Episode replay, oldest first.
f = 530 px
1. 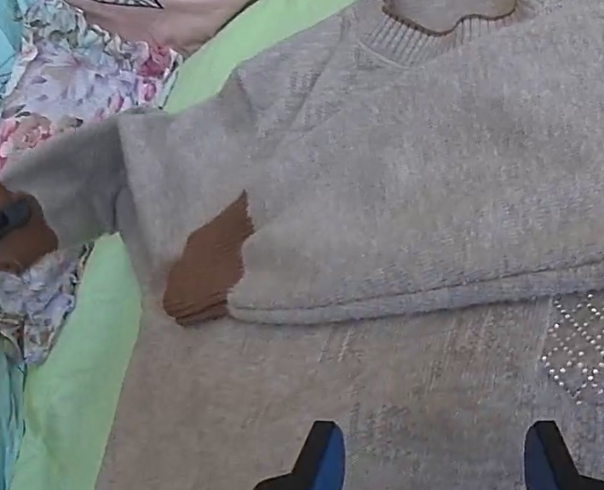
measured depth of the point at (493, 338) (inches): 6.2
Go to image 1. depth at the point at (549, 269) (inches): 5.9
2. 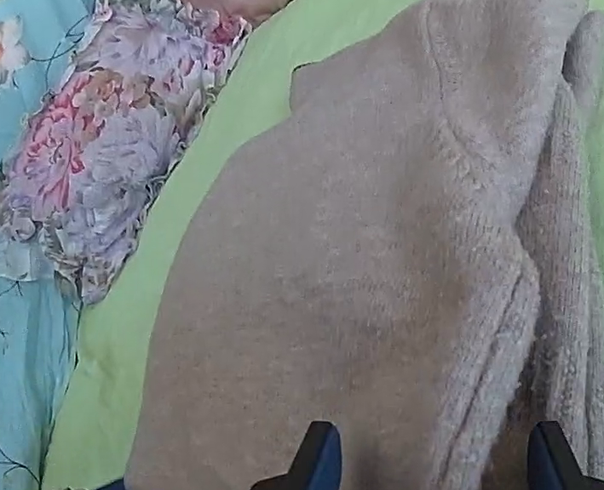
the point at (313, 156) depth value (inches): 8.8
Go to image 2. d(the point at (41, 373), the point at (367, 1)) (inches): 21.3
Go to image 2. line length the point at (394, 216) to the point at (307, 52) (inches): 14.7
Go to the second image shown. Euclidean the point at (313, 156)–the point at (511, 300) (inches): 5.1
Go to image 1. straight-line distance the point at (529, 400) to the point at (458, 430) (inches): 1.0
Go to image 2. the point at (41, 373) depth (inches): 22.4
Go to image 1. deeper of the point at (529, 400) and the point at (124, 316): point at (124, 316)
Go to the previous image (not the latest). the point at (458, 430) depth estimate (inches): 5.8
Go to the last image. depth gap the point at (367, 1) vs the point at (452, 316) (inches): 13.0
